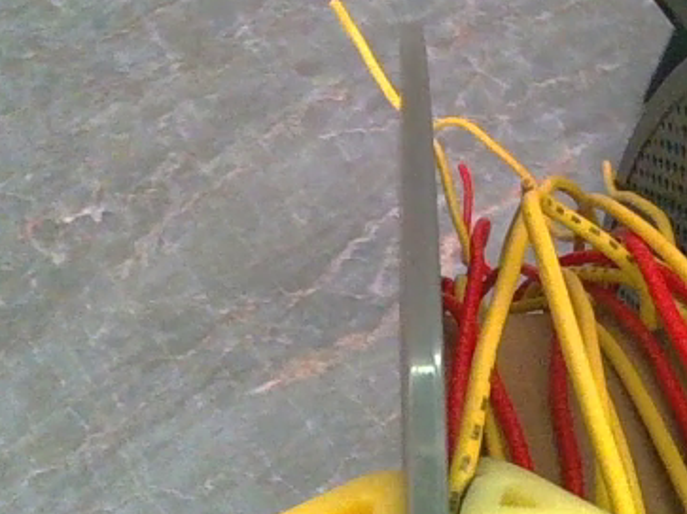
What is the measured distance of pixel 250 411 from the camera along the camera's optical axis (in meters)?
0.320

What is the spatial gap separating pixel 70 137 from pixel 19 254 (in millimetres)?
61

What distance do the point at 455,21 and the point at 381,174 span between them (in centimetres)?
9.0

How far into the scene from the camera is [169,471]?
0.318 meters

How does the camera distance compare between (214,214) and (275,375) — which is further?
(214,214)

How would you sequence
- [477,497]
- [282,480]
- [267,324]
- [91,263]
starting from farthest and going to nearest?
[91,263] → [267,324] → [282,480] → [477,497]

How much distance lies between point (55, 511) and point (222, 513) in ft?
0.225

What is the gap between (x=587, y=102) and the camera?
1.112 ft

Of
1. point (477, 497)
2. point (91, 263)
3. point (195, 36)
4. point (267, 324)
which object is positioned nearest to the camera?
point (477, 497)

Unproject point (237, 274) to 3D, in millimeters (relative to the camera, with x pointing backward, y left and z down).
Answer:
(-339, 46, 8)

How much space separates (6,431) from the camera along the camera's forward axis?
1.095 feet

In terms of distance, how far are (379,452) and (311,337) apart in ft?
0.186

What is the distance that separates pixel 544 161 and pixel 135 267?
0.191 metres

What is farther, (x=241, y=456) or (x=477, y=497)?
(x=241, y=456)

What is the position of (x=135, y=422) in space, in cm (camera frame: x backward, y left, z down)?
(-32.6, 8.6, 6.9)

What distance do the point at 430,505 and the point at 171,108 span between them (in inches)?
13.24

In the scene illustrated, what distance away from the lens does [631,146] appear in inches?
7.24

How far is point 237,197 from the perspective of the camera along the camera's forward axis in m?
0.351

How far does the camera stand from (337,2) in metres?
0.370

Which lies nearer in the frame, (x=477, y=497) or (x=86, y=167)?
(x=477, y=497)

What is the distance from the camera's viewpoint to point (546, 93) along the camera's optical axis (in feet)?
1.127

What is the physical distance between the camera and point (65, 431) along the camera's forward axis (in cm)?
33.0

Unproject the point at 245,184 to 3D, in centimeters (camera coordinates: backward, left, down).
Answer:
(-35.2, 4.5, -3.4)
